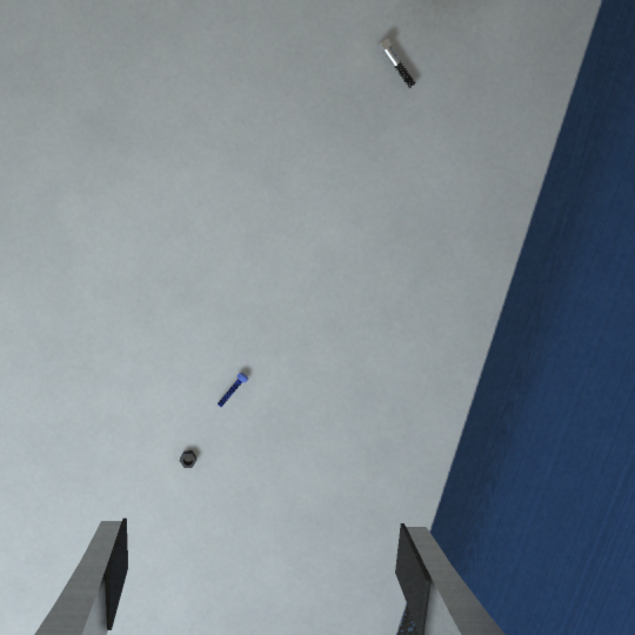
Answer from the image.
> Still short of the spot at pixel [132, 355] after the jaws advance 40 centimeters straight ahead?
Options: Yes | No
No
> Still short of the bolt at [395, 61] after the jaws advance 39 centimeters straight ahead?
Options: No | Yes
No
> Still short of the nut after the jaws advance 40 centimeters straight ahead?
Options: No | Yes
No
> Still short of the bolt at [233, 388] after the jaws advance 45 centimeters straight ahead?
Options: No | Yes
No
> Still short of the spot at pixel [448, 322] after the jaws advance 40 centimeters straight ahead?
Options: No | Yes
No
